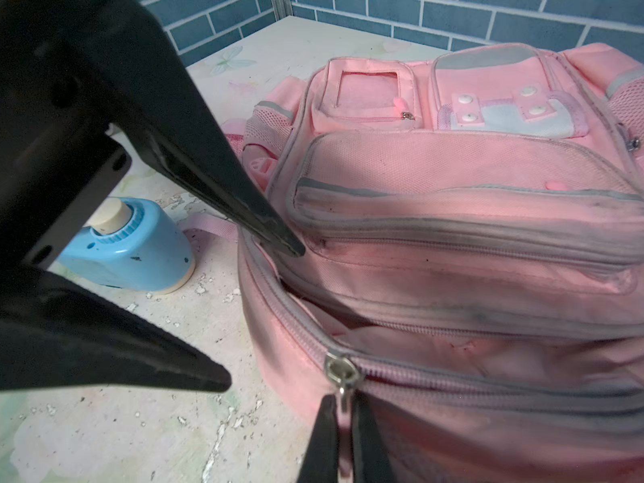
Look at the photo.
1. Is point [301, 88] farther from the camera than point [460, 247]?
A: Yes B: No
A
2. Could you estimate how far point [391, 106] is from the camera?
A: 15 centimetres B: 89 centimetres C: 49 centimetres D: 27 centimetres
D
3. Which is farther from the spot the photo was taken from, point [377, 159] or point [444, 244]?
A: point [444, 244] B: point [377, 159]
B
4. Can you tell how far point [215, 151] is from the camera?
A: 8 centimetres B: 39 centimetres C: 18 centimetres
A
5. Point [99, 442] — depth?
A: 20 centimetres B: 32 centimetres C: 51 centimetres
A
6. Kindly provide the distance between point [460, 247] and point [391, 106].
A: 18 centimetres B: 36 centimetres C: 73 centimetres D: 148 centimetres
A
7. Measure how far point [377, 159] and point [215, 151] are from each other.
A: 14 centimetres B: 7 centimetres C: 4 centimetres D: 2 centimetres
A
